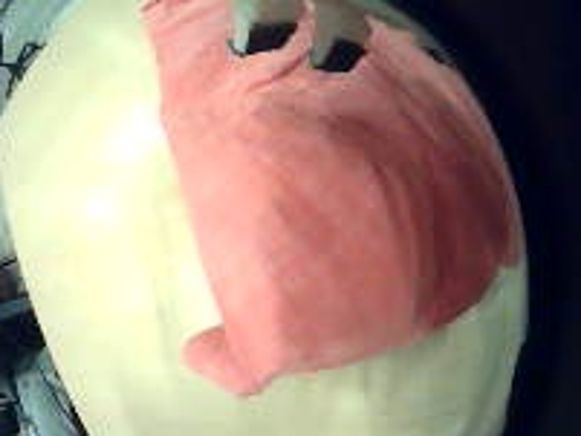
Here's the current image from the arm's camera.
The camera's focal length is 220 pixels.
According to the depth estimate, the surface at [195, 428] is 13.1 centimeters from the camera.
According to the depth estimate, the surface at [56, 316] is 13.3 centimeters from the camera.
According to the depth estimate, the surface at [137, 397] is 13.1 centimeters from the camera.
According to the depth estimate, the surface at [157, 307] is 13.6 centimeters from the camera.
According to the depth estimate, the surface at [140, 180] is 14.0 centimeters from the camera.
